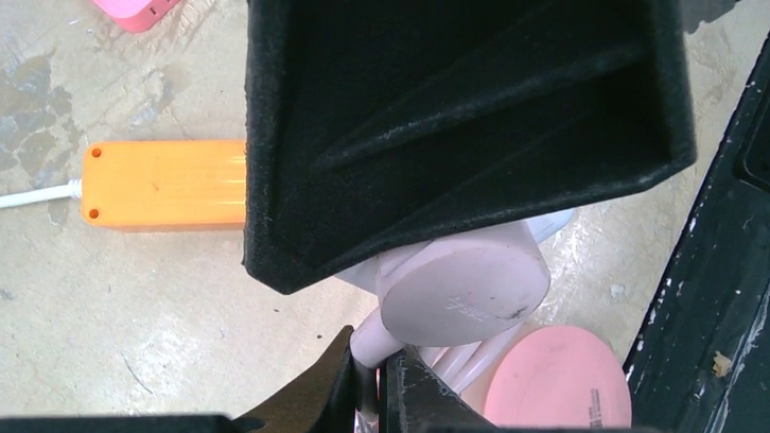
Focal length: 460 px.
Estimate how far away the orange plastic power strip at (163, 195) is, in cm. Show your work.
Actual size ~ 5.2 cm
Edges: (163, 141), (163, 230)
Apparent size = 230 - 141 = 89 px
Distance = focal length * actual size / apparent size = 460 * 5.2 / 89 = 26.9 cm
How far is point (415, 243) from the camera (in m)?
0.088
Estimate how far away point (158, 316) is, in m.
0.285
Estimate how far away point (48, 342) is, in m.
0.280
